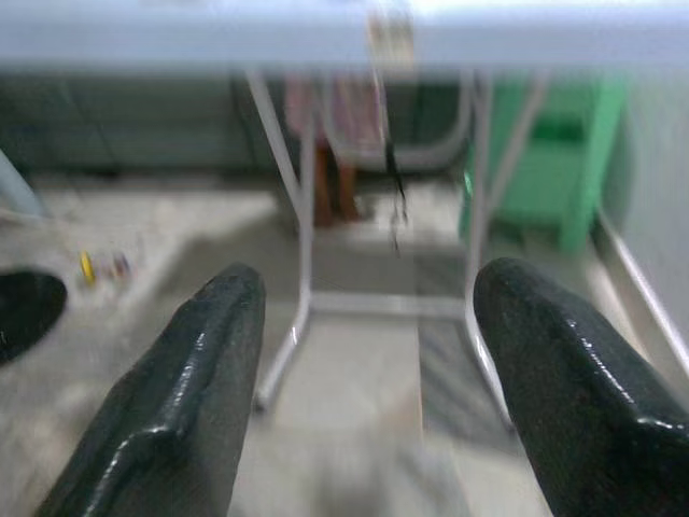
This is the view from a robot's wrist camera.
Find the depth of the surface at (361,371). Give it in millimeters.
925 mm
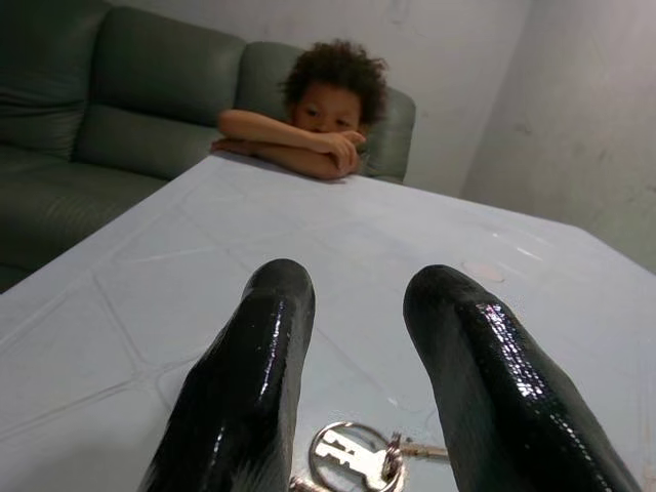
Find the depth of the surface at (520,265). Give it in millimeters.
556 mm
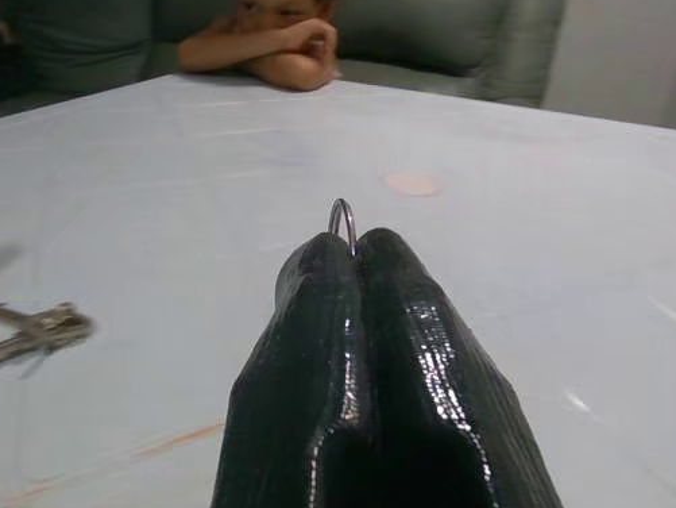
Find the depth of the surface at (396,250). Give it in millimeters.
85 mm
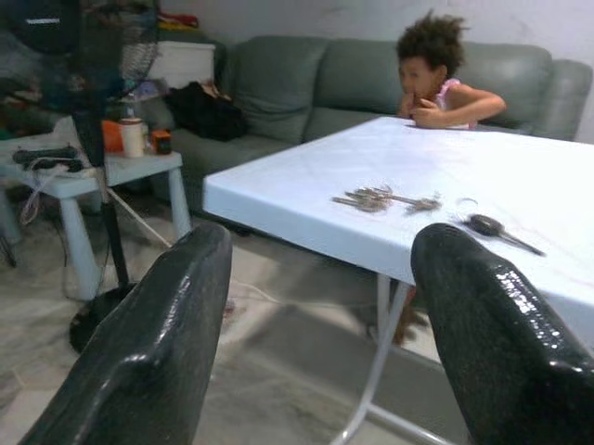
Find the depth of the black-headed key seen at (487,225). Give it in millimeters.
407 mm
